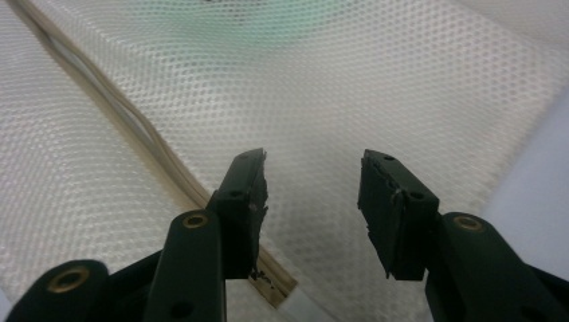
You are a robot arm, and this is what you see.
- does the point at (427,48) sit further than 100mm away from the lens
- yes
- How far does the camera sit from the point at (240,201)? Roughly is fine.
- roughly 73mm
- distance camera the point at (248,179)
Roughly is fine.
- roughly 82mm
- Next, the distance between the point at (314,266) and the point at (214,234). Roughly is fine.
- roughly 67mm
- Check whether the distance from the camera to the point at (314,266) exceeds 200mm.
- no
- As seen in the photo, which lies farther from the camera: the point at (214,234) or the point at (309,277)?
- the point at (309,277)
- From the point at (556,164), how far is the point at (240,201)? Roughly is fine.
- roughly 155mm
